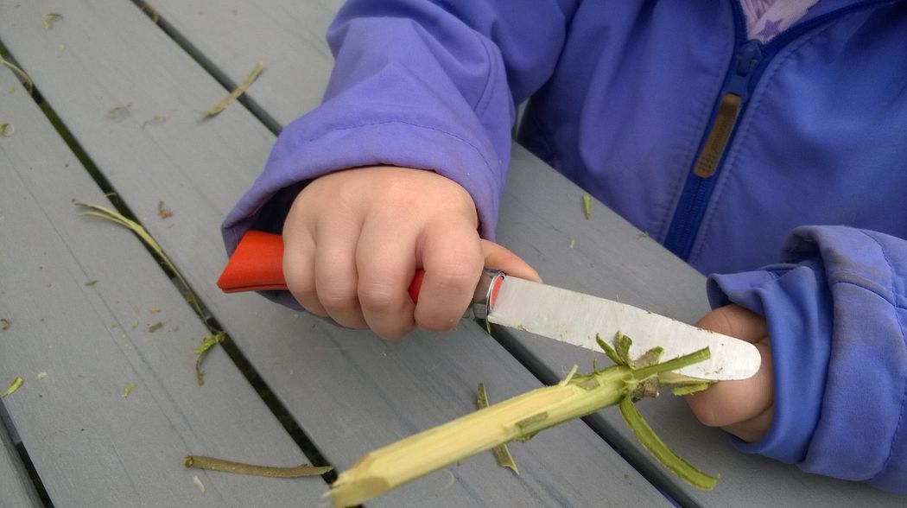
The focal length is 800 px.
1. Distance from the jacket cuff near (x=363, y=152) to the knife near (x=537, y=314)?
roughly 8 centimeters
2. Which is farther out, the knife near (x=537, y=314) or the plant shaving near (x=171, y=267)?
the plant shaving
3. What is the depth value of the small debris on table near (x=253, y=468)?
roughly 27 centimeters
4. Distance of the red knife handle near (x=269, y=270) relative to the small debris on table near (x=253, y=468)?
roughly 7 centimeters
